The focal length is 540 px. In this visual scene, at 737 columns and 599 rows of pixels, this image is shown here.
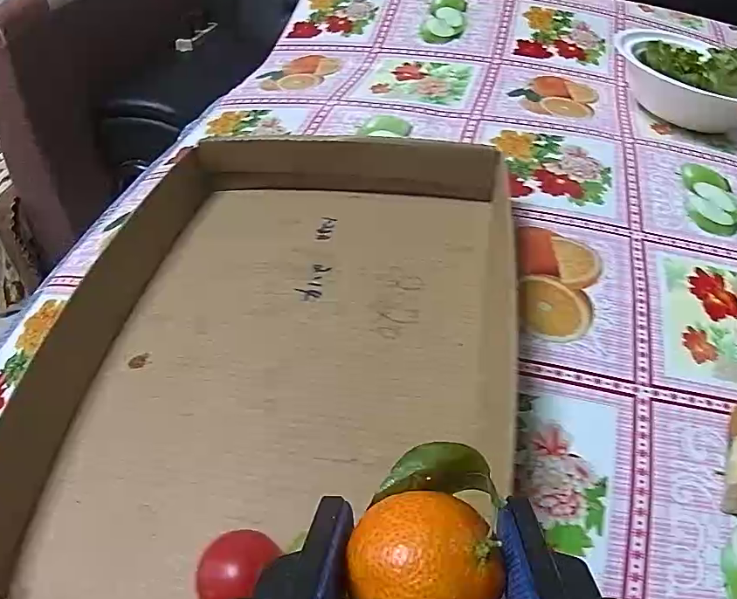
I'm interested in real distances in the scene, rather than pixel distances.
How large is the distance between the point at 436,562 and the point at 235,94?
487mm

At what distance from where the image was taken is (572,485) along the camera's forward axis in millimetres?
193

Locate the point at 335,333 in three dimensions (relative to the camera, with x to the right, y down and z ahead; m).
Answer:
(-0.016, 0.016, 0.255)

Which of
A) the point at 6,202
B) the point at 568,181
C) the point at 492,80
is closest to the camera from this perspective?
the point at 568,181

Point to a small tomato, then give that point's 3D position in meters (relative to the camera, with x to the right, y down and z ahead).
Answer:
(232, 566), at (-0.045, 0.082, 0.151)

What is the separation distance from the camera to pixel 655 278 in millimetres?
272

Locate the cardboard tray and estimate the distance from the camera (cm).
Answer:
(239, 359), 24.9 cm

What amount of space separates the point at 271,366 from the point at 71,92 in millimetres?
1298

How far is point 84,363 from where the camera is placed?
0.246 metres

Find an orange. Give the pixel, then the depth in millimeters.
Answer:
[425, 570], 91 millimeters

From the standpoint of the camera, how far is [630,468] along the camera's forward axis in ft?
0.636

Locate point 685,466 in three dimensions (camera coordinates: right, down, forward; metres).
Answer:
(0.134, 0.068, 0.191)

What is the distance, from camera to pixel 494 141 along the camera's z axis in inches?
15.17

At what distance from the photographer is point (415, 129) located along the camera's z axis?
40.5 centimetres

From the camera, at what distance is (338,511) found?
106mm

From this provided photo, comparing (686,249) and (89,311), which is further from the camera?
(686,249)

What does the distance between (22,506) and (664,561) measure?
272 mm

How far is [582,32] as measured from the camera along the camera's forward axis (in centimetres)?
49.2

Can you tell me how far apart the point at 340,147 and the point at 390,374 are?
16.1 cm

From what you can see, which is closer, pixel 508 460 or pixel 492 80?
pixel 508 460
